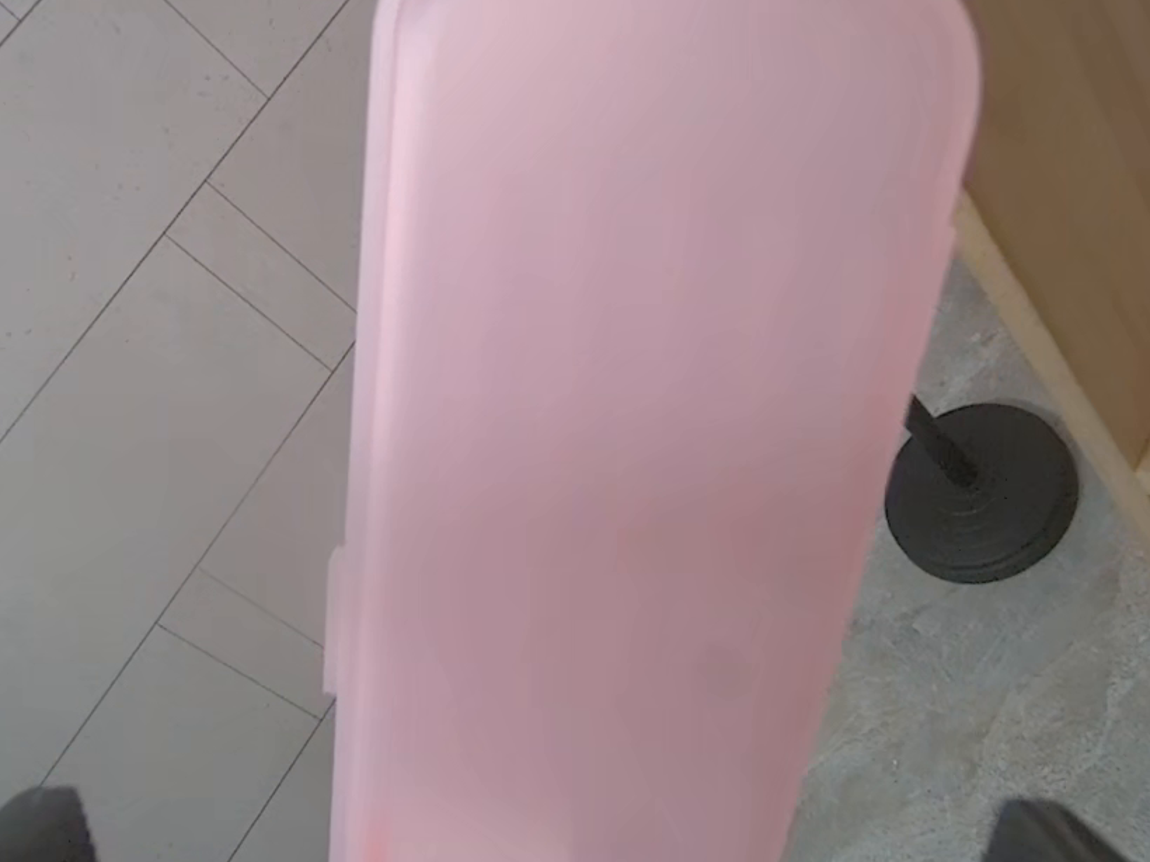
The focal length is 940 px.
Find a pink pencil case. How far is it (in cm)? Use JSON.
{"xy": [671, 98], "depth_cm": 11.9}
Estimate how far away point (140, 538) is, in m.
0.565
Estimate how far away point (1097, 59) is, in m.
0.283
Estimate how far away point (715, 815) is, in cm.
15.7
